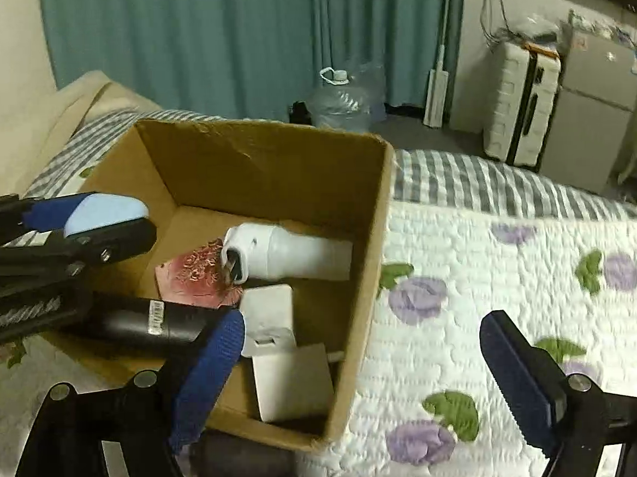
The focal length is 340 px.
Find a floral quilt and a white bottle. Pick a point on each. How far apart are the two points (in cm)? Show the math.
Floral quilt: at (555, 289), depth ≈ 25.0 cm
White bottle: at (287, 259), depth ≈ 23.9 cm
Offset in the image plane ≈ 22.0 cm
Depth offset = 25.0 - 23.9 = 1.1 cm
Total distance = sqrt(offset in the image plane^2 + depth offset^2) = sqrt(22.0^2 + 1.1^2) = 22.0 cm
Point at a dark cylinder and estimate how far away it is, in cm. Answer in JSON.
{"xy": [244, 461], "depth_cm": 15.9}
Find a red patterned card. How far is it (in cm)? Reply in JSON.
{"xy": [195, 276], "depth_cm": 25.0}
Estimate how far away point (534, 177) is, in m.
0.35
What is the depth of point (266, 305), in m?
0.22
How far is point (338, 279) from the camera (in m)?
0.24
